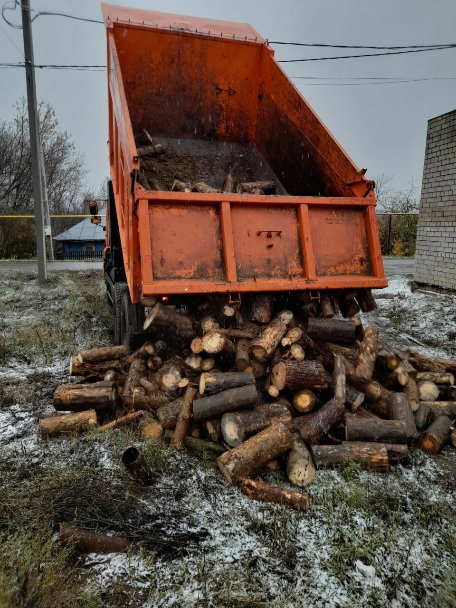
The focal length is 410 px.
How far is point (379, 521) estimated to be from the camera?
2.41m

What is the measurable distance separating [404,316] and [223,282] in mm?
5135

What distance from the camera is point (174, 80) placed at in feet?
19.1

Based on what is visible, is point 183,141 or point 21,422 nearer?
point 21,422

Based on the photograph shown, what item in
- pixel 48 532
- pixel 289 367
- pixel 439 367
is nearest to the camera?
pixel 48 532

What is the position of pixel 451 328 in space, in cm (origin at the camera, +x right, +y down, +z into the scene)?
(365, 41, 661)

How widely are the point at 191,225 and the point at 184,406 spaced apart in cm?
155

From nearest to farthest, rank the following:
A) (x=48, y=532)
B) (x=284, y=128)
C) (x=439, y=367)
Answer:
(x=48, y=532) < (x=439, y=367) < (x=284, y=128)

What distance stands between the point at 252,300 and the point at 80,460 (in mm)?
1969

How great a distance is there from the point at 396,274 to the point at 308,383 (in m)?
8.48

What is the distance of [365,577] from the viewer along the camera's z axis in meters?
2.07

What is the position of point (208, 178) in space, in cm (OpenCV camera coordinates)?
(-28, -184, 593)

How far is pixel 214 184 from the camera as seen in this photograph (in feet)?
19.5

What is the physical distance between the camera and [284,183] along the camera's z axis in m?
5.74

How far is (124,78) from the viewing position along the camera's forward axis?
18.5ft

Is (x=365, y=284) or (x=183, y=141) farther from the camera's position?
(x=183, y=141)

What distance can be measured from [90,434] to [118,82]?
3713 mm

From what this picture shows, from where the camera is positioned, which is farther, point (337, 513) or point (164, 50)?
point (164, 50)

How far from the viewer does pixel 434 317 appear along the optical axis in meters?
7.20

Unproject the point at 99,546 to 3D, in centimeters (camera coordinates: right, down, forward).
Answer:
(-69, 130, 218)

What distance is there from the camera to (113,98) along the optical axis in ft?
16.8

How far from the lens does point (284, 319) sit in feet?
12.5

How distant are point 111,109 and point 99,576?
18.6ft
